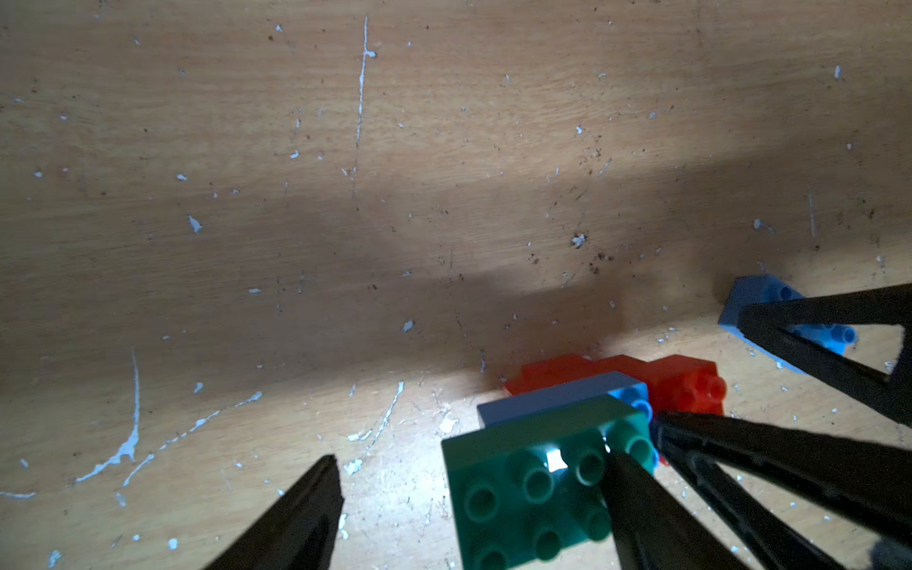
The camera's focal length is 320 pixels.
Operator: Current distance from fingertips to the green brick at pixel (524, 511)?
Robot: 2.2cm
